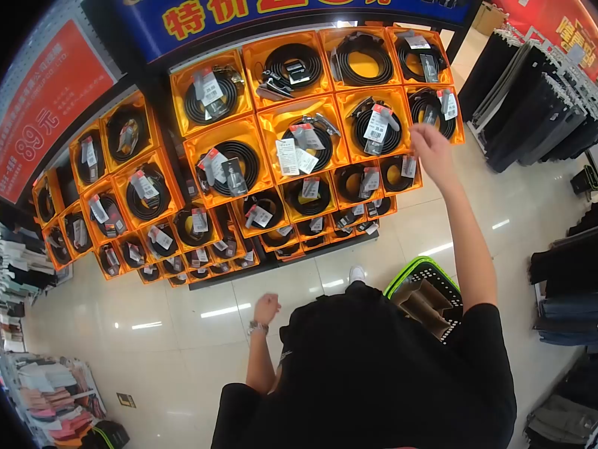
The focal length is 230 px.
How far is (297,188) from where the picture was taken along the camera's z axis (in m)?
0.70

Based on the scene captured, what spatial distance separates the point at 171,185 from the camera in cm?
44.4

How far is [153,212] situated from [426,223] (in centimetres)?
170.7

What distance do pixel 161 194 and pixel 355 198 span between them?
54.3 cm

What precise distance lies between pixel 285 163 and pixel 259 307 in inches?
16.44

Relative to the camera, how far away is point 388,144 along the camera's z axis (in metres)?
0.43

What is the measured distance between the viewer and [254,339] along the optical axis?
1.787ft

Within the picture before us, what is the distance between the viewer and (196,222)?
2.199 feet

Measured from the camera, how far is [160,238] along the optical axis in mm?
677

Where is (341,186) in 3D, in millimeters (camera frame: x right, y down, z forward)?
(129, -117, 691)

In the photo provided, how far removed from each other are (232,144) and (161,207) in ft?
0.71

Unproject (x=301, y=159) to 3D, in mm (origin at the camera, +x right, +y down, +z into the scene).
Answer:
(4, -126, 435)

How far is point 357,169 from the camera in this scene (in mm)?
662

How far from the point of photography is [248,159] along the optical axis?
43.2 centimetres

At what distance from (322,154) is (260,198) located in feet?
1.04

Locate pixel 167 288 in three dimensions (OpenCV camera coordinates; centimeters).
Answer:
(-105.5, 48.5, 156.6)

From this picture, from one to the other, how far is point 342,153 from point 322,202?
284 mm

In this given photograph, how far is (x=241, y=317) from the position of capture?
4.896 feet
